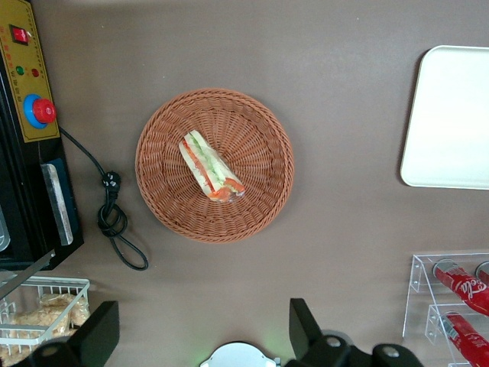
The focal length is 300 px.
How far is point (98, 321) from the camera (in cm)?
12.1
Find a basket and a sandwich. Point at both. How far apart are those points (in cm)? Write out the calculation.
Basket: pixel (260, 115), depth ≈ 53.9 cm
Sandwich: pixel (210, 167), depth ≈ 51.6 cm
Difference across the image ≈ 13.0 cm
Depth difference = 53.9 - 51.6 = 2.3 cm
Total distance = sqrt(difference across the image^2 + depth difference^2) = sqrt(13.0^2 + 2.3^2) = 13.2 cm
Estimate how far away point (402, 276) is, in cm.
65.8
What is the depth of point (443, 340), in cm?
69.4
